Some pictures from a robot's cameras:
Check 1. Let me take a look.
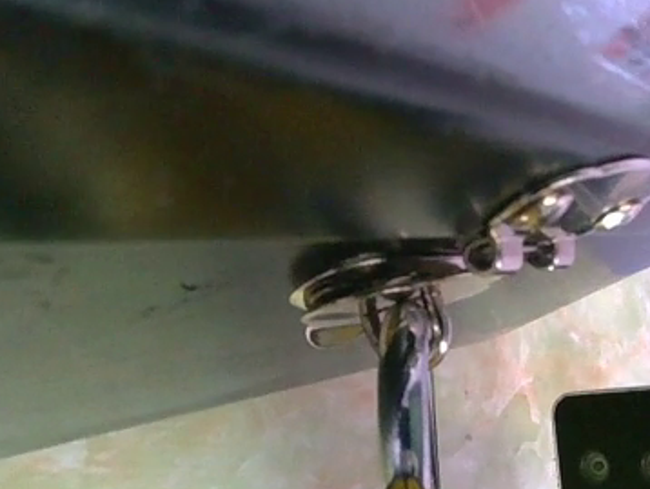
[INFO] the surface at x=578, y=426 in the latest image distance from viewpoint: 0.194 meters.
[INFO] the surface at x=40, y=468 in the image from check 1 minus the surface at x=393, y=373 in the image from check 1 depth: 0.086 meters.
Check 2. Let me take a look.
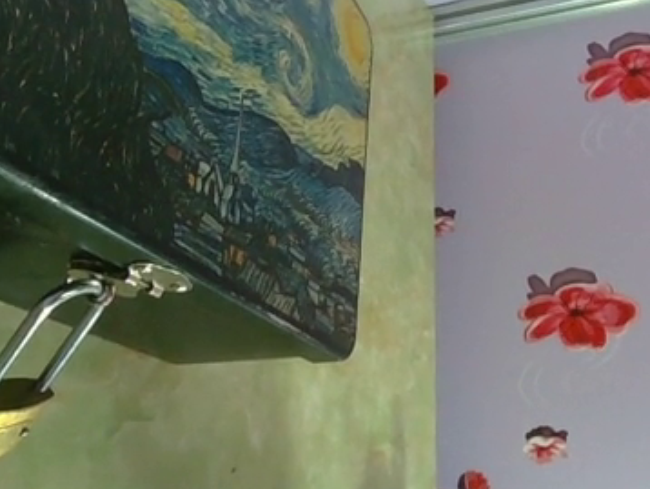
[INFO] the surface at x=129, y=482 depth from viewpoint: 0.303 meters.
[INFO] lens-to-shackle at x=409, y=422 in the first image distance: 0.073 meters.
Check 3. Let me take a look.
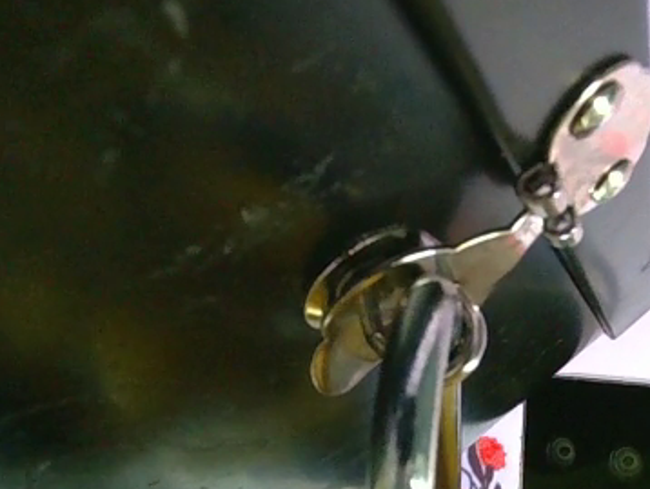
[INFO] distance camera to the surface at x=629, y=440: 0.175 meters.
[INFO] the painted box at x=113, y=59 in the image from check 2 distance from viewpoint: 0.195 meters.
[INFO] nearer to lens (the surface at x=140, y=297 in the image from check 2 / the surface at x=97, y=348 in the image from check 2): The surface at x=140, y=297 in the image from check 2.
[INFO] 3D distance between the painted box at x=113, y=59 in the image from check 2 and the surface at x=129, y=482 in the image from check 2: 0.184 meters.
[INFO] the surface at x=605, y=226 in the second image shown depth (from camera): 0.728 meters.
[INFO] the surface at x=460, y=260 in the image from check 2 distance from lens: 0.787 meters.
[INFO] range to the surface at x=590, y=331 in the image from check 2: 0.705 meters.
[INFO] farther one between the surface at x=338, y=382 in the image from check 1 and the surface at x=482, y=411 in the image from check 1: The surface at x=482, y=411 in the image from check 1.
